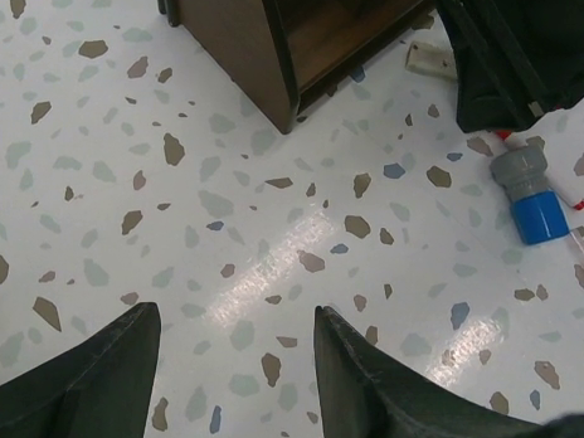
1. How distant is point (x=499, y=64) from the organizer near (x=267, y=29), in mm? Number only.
131
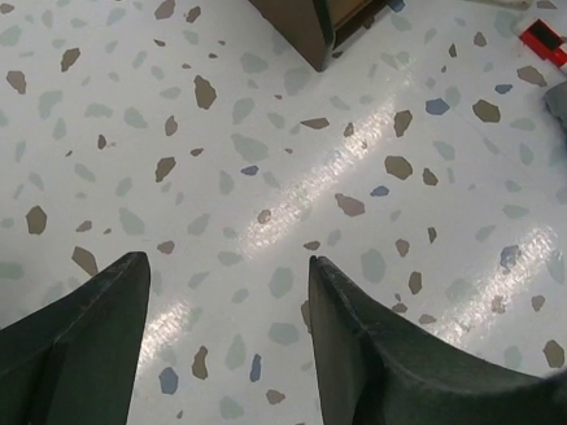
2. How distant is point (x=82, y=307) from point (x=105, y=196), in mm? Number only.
244
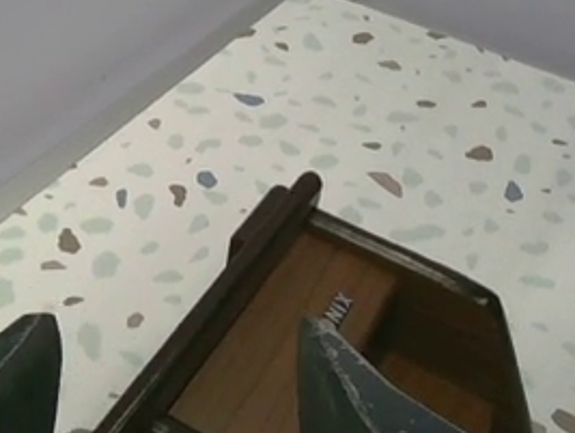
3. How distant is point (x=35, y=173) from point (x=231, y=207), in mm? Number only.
124
